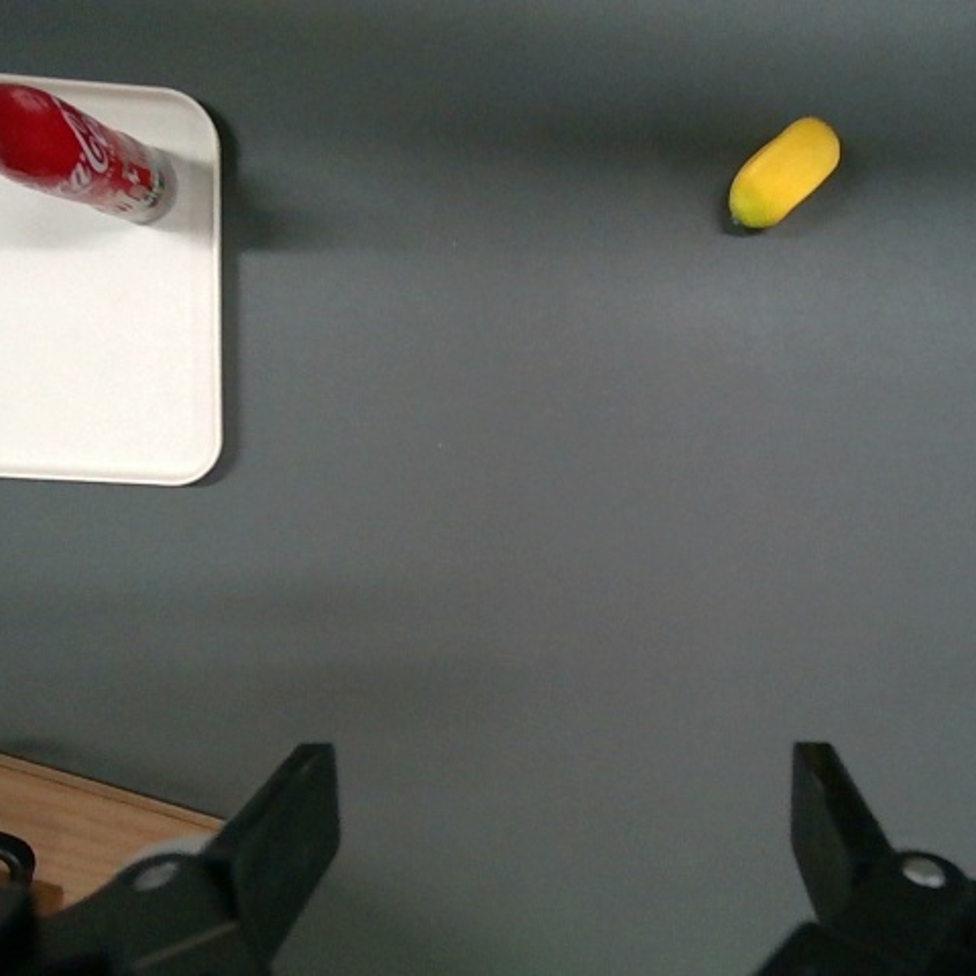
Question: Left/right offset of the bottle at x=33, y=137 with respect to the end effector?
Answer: left: 0.287 metres

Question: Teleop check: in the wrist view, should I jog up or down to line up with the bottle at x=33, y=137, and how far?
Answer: up: 0.202 metres

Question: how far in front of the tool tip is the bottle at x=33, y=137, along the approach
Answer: 0.272 metres

